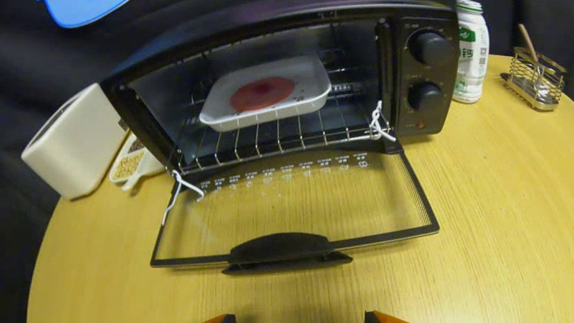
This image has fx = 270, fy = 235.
Based on this photo, what's the distance between the surface at (185, 94) and the surface at (484, 55)? Tell me briefly. Somewhere around 41.9 cm.
Locate the round reddish food and estimate the distance from the camera (centimetres). (261, 93), 30.5 cm
What distance is the surface at (364, 76) from the camera at? Tell me briefly. Looks like 28.5 cm.
Point to the toaster oven door, then give the depth in centimetres. (294, 210), 27.9 cm
Is a bottle in the frame? Yes or no? Yes.
